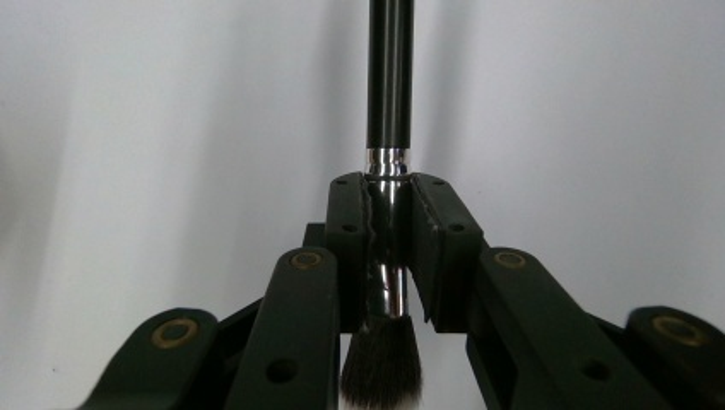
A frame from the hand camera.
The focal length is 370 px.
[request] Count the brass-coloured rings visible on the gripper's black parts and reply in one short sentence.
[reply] There are four brass-coloured rings visible on the gripper.
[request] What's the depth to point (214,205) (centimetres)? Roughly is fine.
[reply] 15 centimetres.
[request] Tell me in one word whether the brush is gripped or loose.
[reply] Gripped
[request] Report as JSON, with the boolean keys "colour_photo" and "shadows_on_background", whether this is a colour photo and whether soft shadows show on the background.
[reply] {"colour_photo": true, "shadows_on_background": true}
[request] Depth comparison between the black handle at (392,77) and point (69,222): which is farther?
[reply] Point (69,222).
